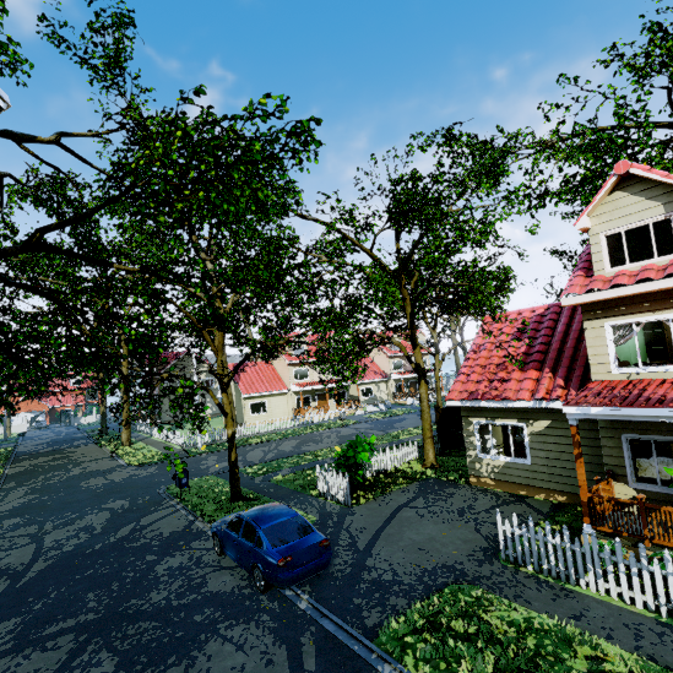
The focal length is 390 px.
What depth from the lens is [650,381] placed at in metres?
10.1

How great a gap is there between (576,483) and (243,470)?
1597cm

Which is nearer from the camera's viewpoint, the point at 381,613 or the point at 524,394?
the point at 381,613

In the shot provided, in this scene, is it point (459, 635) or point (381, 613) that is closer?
point (459, 635)

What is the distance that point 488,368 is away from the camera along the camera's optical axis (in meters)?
15.3

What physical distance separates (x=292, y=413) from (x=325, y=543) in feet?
106

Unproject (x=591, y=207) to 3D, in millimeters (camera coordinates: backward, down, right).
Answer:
(-11028, -3466, 6883)

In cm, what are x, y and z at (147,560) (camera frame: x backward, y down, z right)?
(-1132, 668, -563)

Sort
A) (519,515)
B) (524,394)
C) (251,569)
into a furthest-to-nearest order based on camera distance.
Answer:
(524,394)
(519,515)
(251,569)

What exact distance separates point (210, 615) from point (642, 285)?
1276cm

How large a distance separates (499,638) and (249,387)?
3479 cm

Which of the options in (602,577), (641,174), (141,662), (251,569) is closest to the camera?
(141,662)

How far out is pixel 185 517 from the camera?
1480 cm

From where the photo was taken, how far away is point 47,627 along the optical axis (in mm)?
8390

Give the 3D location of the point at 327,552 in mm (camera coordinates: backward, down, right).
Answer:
(-9532, 5296, -235)

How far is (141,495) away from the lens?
59.8 ft

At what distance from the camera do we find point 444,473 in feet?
54.3

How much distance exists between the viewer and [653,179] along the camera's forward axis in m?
10.2

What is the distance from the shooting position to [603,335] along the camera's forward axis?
11097 millimetres

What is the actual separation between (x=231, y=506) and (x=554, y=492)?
38.2 ft

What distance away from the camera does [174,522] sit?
14317mm

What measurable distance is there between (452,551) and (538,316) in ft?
31.7

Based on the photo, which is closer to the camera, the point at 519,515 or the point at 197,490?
the point at 519,515
